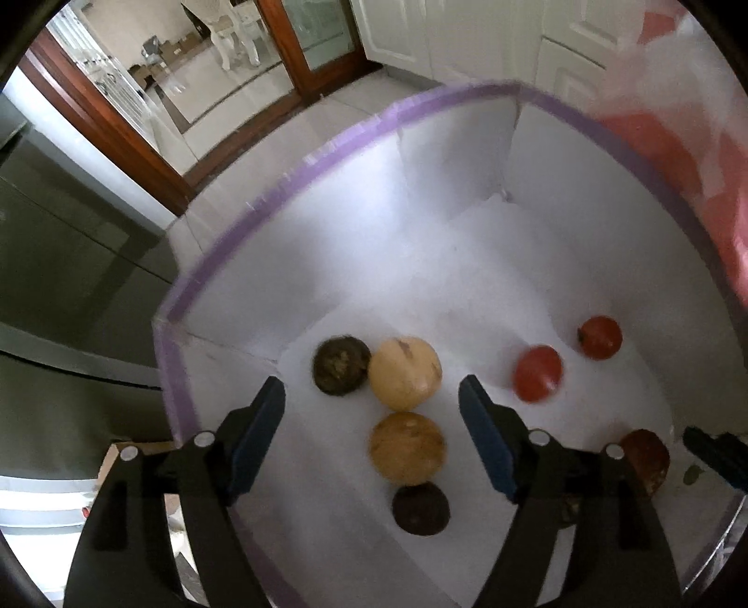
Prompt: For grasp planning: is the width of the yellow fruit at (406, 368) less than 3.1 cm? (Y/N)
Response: N

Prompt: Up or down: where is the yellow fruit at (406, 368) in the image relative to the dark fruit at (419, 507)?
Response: up

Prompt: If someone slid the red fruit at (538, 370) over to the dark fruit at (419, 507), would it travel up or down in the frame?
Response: down

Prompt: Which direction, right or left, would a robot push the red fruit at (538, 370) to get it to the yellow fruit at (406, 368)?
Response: left

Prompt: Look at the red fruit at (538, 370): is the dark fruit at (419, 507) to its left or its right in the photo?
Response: left

